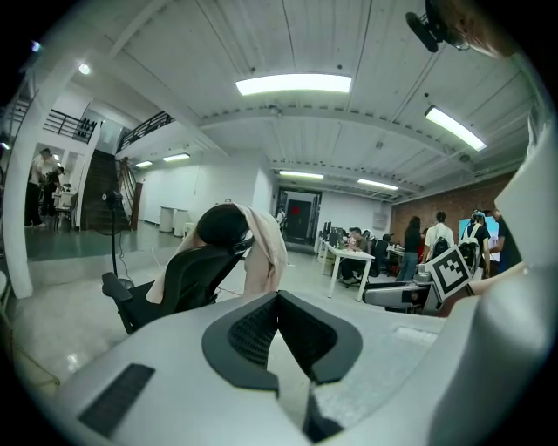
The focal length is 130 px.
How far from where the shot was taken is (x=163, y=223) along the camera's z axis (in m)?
3.15

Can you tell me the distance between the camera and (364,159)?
2745 mm

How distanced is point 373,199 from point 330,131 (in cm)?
344.2

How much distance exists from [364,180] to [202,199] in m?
4.57

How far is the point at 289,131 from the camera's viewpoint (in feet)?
7.75

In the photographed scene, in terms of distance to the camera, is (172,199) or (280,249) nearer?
(280,249)

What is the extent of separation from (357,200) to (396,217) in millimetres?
1833

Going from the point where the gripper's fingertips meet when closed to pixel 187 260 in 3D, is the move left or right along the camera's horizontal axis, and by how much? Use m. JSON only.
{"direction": "left", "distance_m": 0.255}

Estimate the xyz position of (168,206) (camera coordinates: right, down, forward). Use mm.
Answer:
(-3600, -576, 3575)

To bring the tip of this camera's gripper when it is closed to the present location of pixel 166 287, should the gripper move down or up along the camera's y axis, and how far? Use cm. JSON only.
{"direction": "down", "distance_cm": 13.1}

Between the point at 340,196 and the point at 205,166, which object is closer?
the point at 205,166

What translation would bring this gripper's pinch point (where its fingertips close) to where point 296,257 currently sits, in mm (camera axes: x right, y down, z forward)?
(563, 1063, 4116)

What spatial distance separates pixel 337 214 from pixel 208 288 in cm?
451.3

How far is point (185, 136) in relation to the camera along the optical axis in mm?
2527

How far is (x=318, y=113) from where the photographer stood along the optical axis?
1.62 metres

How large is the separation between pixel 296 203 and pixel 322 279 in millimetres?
2880

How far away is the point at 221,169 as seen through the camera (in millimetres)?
3310

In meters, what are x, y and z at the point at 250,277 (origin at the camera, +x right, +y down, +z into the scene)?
(-0.098, 0.190, 0.439)

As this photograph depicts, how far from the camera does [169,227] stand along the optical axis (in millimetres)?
3321

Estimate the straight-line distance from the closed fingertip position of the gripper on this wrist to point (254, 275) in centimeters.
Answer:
36.4

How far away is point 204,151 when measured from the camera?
3409mm

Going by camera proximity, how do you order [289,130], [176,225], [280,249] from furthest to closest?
1. [176,225]
2. [289,130]
3. [280,249]

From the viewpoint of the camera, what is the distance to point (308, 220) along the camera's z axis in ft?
15.25

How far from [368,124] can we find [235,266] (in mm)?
3512

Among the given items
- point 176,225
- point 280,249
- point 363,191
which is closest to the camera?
point 280,249

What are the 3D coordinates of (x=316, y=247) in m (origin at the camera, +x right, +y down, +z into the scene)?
(1.360, 0.866, 4.532)

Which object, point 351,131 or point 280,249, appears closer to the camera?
point 280,249
